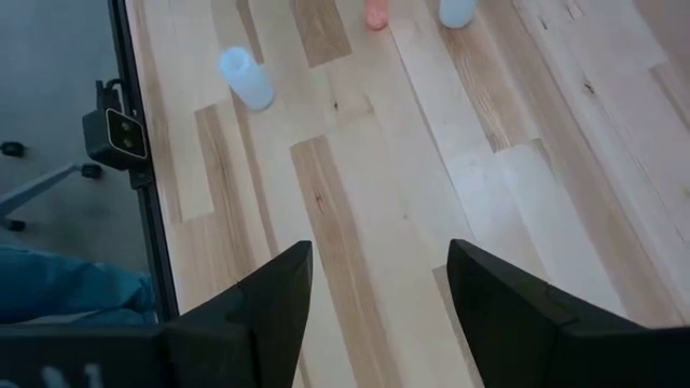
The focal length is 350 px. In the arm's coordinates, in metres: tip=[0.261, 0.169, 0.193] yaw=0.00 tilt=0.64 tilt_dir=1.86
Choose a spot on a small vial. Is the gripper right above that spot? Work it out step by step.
Small vial: pixel (243, 71)
Going straight down, the gripper lands at: (408, 275)
Gap right in the image ≈ -0.131 m
Gap up in the image ≈ 0.169 m
Image right, in the arm's axes = (cos(yaw), sin(yaw)) = (cos(0.00), sin(0.00)) = (1.000, 0.000)
Image up, in the arm's axes = (-sin(yaw), cos(yaw)) = (0.000, 1.000)
Move = gap right · image right + gap up · image up = -0.131 · (1.000, 0.000) + 0.169 · (0.000, 1.000) = (-0.131, 0.169) m
New position = tip + move = (0.261, 0.169) + (-0.131, 0.169) = (0.130, 0.338) m
Length of the move = √((-0.131)² + 0.169²) = 0.214 m
Lined up (within 0.02 m)? 0.214 ≥ 0.02, so no
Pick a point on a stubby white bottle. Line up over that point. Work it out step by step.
Stubby white bottle: pixel (456, 21)
Going straight down, the gripper lands at: (408, 275)
Gap right in the image ≈ 0.056 m
Gap up in the image ≈ 0.239 m
Image right, in the arm's axes = (cos(yaw), sin(yaw)) = (cos(0.00), sin(0.00)) = (1.000, 0.000)
Image up, in the arm's axes = (-sin(yaw), cos(yaw)) = (0.000, 1.000)
Move = gap right · image right + gap up · image up = 0.056 · (1.000, 0.000) + 0.239 · (0.000, 1.000) = (0.056, 0.239) m
New position = tip + move = (0.261, 0.169) + (0.056, 0.239) = (0.317, 0.408) m
Length of the move = √(0.056² + 0.239²) = 0.245 m
Already lined up (within 0.02 m)? 0.245 ≥ 0.02, so no
